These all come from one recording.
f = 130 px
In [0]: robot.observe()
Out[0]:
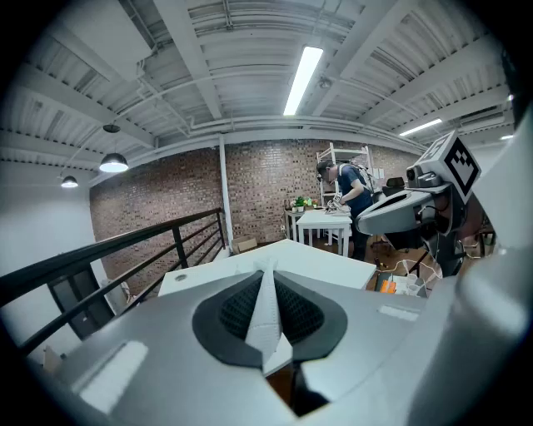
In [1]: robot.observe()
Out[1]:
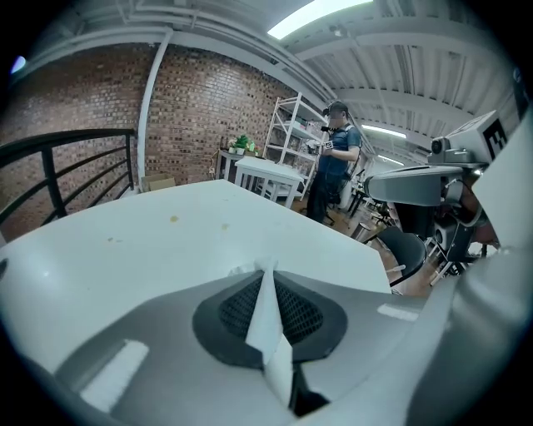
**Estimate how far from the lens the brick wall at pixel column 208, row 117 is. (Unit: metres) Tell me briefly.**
Somewhere near 1.60 m.

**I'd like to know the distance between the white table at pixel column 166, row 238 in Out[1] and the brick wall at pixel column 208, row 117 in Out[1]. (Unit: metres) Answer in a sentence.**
That's roughly 2.19 m.

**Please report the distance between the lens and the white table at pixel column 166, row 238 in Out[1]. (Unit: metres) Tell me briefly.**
Roughly 0.17 m.

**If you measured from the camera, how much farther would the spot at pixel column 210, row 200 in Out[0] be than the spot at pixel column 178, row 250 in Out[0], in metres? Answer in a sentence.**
I'd say 1.51 m.

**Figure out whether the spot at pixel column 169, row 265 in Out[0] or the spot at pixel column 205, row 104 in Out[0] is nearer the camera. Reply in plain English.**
The spot at pixel column 205, row 104 in Out[0], by the look of it.

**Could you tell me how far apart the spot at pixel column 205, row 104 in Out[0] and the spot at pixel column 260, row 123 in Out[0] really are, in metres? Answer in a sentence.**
That's roughly 1.12 m.

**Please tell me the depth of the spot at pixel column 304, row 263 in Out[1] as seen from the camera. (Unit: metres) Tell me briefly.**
0.19 m or so.

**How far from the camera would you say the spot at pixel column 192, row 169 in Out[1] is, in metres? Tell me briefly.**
Looks like 1.90 m.

